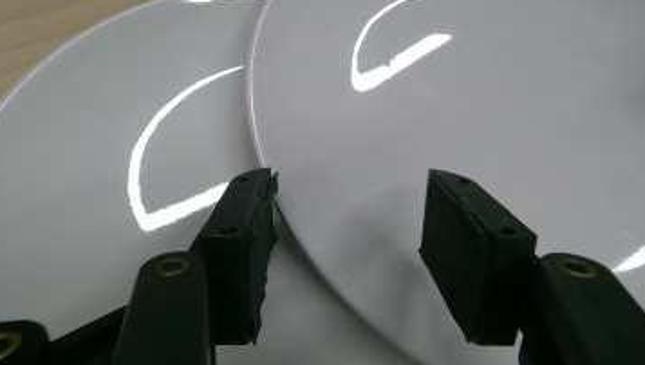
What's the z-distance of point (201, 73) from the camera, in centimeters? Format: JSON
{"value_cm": 12.7}
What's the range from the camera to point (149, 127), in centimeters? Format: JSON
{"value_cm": 11.0}
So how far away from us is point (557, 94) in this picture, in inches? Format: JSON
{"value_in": 6.7}
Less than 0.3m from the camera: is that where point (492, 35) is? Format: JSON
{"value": true}
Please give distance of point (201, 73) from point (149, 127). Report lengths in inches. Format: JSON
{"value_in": 1.1}
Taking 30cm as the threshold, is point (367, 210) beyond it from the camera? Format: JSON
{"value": false}
